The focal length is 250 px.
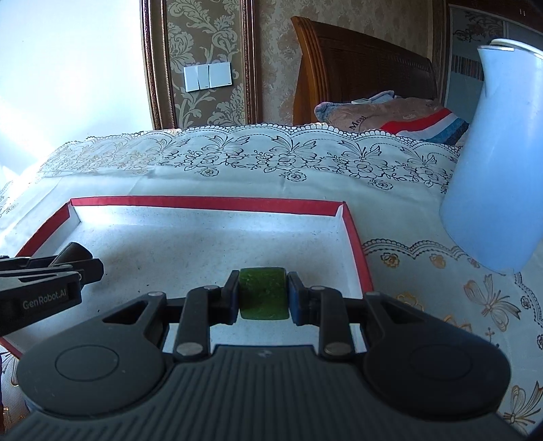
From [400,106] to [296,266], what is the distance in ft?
4.292

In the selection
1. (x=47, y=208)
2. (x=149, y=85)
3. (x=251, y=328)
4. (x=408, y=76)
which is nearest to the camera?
(x=251, y=328)

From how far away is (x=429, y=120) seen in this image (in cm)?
109.8

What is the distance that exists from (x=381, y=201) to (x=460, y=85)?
339.1 centimetres

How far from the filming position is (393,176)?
336 millimetres

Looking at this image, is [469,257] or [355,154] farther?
[355,154]

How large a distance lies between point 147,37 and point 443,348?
873mm

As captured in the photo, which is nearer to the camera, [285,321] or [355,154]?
[285,321]

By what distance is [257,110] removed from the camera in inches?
38.75

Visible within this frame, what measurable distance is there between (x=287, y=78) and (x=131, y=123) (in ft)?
2.266

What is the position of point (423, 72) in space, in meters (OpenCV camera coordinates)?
(1.347, -1.199, 1.567)

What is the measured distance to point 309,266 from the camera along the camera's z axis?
20.3 cm

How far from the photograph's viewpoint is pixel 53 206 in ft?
0.969

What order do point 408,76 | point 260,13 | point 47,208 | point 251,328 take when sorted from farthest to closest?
point 408,76 > point 260,13 > point 47,208 > point 251,328

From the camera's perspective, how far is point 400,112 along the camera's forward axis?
104.2 cm

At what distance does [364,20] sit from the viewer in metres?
1.087

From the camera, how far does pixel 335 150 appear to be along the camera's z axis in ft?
1.344

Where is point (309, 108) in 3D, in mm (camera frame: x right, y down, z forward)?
(201, -463, 1022)

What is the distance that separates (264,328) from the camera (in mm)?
160

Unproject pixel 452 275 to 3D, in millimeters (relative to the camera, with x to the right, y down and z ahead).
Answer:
(175, 56, 182)

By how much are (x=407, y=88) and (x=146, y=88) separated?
1.664 m

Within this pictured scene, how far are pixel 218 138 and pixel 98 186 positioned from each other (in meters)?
0.235

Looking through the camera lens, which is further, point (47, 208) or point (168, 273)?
point (47, 208)
